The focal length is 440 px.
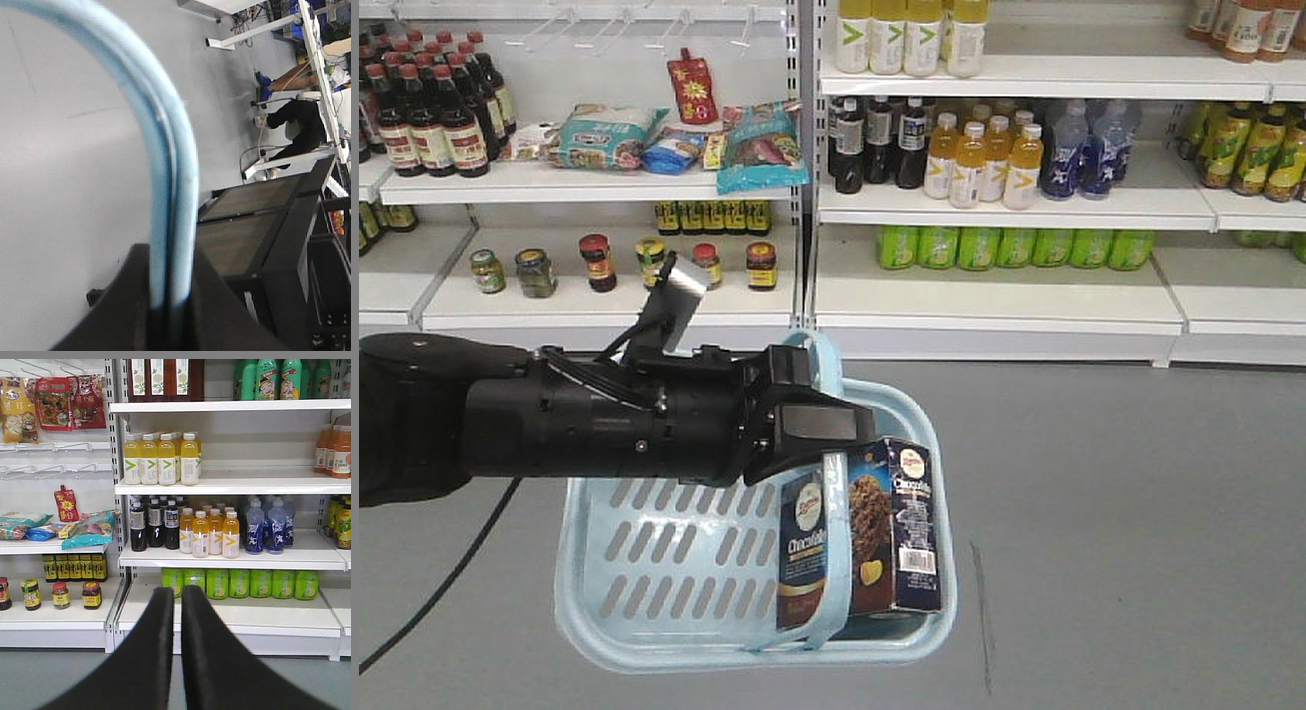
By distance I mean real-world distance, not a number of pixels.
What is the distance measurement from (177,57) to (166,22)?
22.6 centimetres

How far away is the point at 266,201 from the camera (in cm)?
220.9

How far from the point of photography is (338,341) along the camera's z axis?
352 mm

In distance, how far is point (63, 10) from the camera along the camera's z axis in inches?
3.12

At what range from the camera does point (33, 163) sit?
146.2 cm

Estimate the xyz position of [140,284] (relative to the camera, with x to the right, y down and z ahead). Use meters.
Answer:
(-0.007, 0.022, 0.092)

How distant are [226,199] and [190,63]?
1004 millimetres

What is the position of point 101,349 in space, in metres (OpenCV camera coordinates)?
(-0.011, 0.027, 0.069)

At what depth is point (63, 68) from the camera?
1709 mm

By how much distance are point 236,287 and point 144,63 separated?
1.31 metres

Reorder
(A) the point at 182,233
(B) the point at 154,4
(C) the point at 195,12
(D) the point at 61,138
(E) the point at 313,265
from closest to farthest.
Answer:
1. (A) the point at 182,233
2. (E) the point at 313,265
3. (D) the point at 61,138
4. (B) the point at 154,4
5. (C) the point at 195,12

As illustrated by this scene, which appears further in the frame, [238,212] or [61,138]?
[238,212]

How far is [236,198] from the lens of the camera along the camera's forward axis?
2.45m

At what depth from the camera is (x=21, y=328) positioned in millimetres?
1278

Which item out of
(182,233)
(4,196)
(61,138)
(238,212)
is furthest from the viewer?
(238,212)

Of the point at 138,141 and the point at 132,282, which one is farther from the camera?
the point at 138,141

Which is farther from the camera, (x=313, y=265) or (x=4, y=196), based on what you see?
(x=4, y=196)

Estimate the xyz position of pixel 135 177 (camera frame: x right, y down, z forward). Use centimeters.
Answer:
(-18.2, 1.0, 201.2)

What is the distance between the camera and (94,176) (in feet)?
5.71

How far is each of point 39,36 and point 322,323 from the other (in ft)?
5.05

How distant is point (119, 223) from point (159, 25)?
1.34 metres

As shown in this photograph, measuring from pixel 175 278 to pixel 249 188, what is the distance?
2.55 m

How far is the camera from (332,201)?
183.1 centimetres
